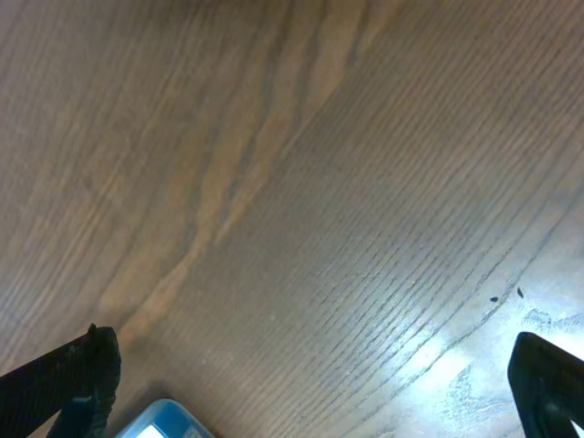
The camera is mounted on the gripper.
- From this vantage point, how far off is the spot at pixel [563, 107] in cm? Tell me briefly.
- The camera is 20.5 cm from the spot at pixel [563, 107].
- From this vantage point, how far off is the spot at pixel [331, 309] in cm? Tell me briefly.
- The camera is 26.5 cm from the spot at pixel [331, 309].
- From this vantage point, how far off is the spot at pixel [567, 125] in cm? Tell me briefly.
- The camera is 20.7 cm from the spot at pixel [567, 125].
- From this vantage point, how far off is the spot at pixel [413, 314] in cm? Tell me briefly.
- The camera is 25.2 cm from the spot at pixel [413, 314].
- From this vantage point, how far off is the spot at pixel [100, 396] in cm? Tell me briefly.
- The camera is 9.0 cm from the spot at pixel [100, 396].
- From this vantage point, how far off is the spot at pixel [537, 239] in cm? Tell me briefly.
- The camera is 22.3 cm from the spot at pixel [537, 239].
